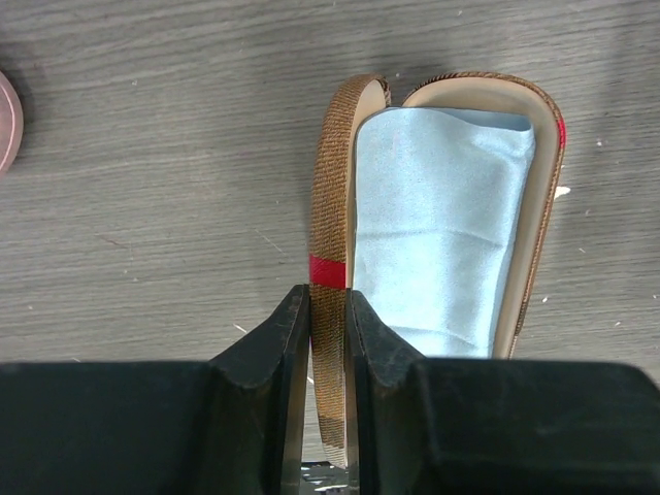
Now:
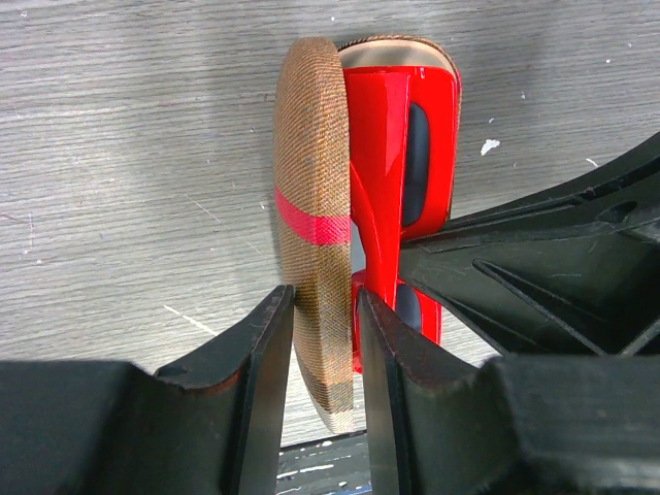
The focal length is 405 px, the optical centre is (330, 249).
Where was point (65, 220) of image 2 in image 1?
[156, 247]
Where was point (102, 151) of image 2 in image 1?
[188, 191]
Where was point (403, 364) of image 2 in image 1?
on the gripper
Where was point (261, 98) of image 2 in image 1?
hidden
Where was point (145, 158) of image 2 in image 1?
[224, 198]
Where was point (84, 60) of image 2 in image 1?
[177, 117]
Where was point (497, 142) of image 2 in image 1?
[567, 189]
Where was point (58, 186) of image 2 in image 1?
[152, 219]
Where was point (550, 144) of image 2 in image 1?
[629, 192]
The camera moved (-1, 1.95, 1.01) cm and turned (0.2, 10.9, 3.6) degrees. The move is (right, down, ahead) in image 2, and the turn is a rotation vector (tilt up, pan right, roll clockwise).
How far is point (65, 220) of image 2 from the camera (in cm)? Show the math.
In image 1: (156, 247)
Lens distortion: small
Corrected for the turn = (156, 247) rotated by (-0.2, -10.9, -3.6) degrees = (56, 263)
Parallax in y = 263 - 220 = 43 px
Pixels from centre = 263 - 249 = 14 px
Depth = (focal length · move down - pixels from centre · move ahead) / parallax = (405 · 1.95 - 14 · 1.01) / 43 = (789.75 - 14.14) / 43 = 775.61 / 43 = 18.0 cm
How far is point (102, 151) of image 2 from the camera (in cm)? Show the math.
In image 1: (188, 191)
Lens distortion: small
Corrected for the turn = (188, 191) rotated by (-0.2, -10.9, -3.6) degrees = (90, 200)
Parallax in y = 200 - 151 = 49 px
Pixels from centre = 200 - 249 = -49 px
Depth = (focal length · move down - pixels from centre · move ahead) / parallax = (405 · 1.95 - (-49) · 1.01) / 49 = (789.75 - (-49.49)) / 49 = 839.24 / 49 = 17.1 cm
